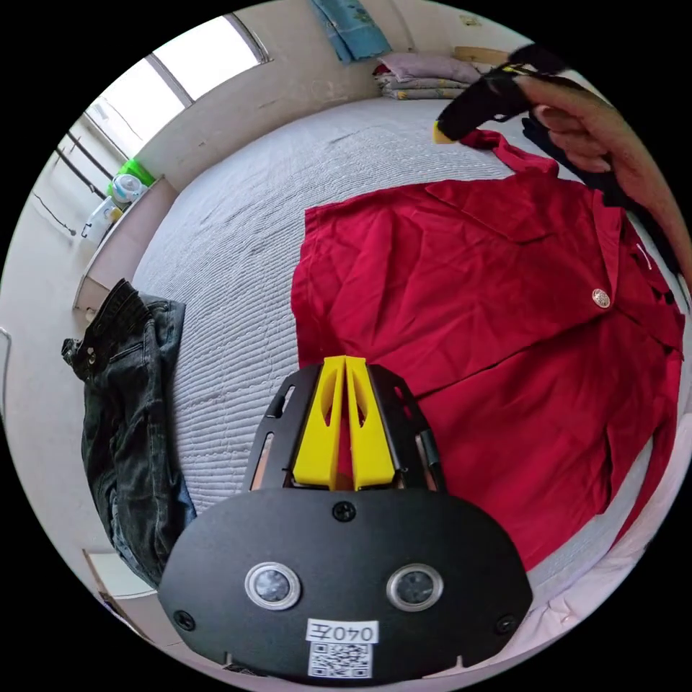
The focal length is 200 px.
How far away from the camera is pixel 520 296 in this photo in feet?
0.48

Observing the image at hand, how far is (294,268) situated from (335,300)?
9.7 centimetres

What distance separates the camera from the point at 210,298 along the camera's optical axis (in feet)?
0.99

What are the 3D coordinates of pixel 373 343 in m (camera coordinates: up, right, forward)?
(0.008, 0.021, 0.180)

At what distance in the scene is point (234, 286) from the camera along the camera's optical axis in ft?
0.95

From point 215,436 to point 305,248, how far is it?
0.28 m

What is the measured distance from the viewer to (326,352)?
0.638 feet

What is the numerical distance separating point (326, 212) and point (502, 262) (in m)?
0.25

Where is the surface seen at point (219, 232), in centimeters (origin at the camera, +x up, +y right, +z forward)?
(30.2, -33.0, 39.9)

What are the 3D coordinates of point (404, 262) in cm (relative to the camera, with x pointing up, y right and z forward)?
(9.6, 5.8, 20.0)

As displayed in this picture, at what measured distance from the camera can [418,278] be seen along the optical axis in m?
0.19

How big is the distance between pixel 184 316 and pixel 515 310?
0.49 meters

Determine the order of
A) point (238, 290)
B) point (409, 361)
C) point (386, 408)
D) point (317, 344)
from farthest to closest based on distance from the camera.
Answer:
point (238, 290), point (317, 344), point (409, 361), point (386, 408)

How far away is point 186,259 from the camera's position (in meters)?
0.42

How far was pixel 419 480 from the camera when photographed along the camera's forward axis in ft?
0.19

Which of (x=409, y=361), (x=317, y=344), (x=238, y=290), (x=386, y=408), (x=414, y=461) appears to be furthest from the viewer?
(x=238, y=290)

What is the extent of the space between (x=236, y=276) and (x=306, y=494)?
1.146 feet

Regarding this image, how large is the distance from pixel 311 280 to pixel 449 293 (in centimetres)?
15.4

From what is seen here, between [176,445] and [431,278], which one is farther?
[176,445]

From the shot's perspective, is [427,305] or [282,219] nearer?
[427,305]

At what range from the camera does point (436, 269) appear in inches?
7.27

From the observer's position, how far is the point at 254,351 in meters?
0.23

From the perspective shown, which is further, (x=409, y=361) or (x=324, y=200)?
(x=324, y=200)
